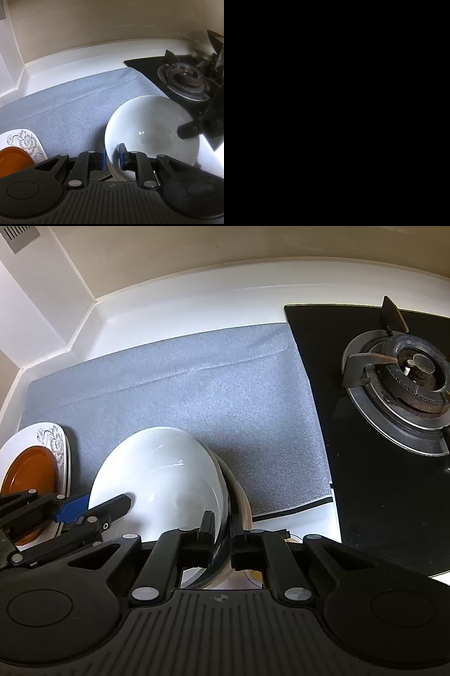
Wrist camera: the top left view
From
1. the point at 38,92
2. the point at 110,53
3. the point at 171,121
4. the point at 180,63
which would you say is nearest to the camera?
the point at 171,121

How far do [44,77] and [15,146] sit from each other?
27.9 cm

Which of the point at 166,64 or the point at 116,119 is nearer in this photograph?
the point at 116,119

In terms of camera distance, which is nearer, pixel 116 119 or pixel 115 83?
pixel 116 119

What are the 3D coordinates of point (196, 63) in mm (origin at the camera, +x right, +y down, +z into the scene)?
(406, -241, 490)

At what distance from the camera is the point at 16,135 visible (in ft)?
0.688

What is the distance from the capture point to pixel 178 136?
155mm

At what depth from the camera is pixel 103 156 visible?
0.365ft

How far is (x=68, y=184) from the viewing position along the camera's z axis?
57 millimetres

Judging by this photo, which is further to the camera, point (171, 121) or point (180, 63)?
point (180, 63)

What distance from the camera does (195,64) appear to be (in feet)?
1.556

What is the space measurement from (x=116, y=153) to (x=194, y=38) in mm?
849

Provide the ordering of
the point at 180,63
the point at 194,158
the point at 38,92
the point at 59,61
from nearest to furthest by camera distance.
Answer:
the point at 194,158 → the point at 38,92 → the point at 180,63 → the point at 59,61

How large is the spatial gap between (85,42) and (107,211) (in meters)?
0.502

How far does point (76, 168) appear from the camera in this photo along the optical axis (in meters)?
0.073

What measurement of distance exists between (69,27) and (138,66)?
28.5 centimetres

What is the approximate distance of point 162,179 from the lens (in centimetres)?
6.9

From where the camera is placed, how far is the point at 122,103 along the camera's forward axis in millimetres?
307

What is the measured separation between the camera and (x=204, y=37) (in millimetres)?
596

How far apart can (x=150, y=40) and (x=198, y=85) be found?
313 millimetres

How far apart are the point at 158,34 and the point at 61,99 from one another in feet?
1.730

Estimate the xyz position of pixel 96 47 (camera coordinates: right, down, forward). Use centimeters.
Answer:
(-5.9, -24.7, 44.7)

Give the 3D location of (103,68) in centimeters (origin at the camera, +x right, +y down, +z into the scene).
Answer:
(-3.0, -14.9, 41.8)
